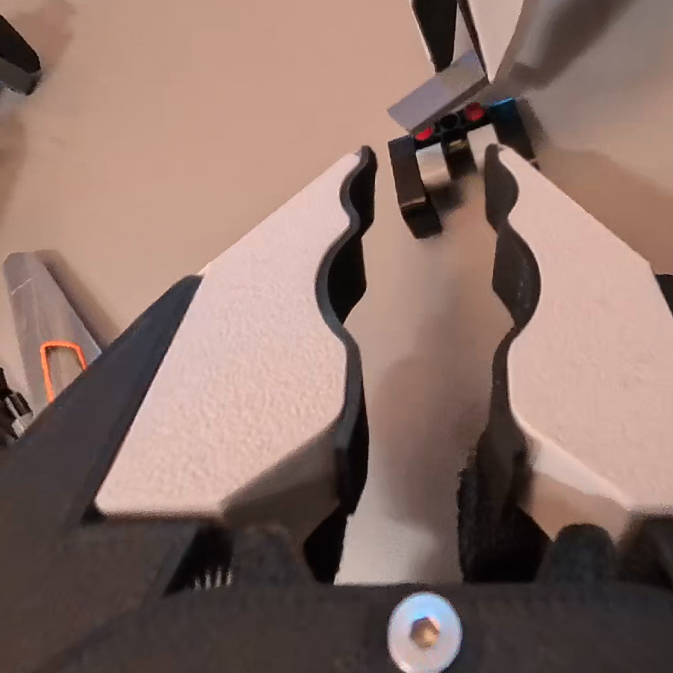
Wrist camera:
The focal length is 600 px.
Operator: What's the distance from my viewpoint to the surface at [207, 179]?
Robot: Around 0.208 meters
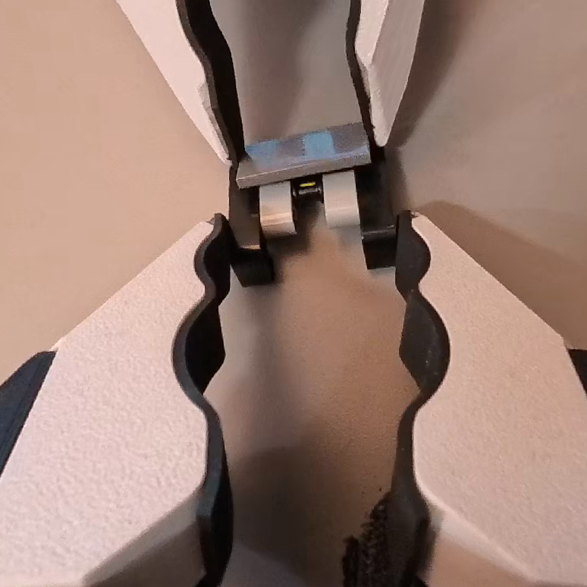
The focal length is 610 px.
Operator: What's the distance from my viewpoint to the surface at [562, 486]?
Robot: Around 0.071 meters
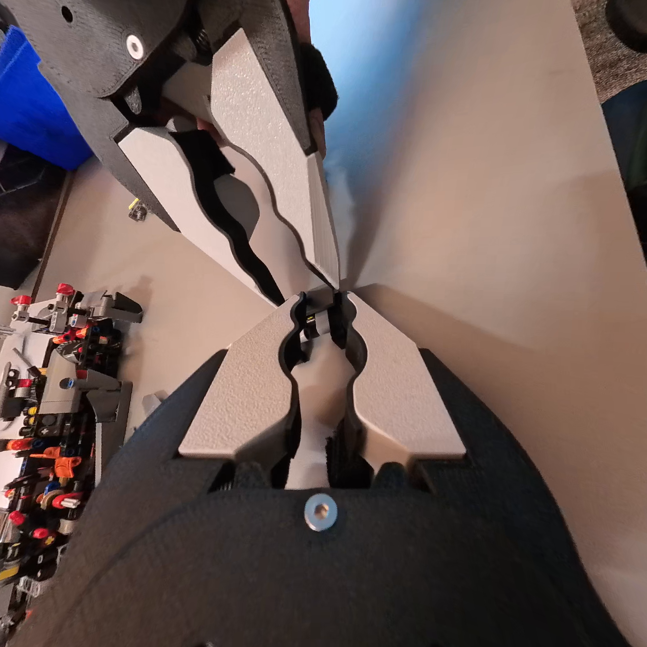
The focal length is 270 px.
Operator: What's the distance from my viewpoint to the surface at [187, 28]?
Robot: Around 0.089 meters
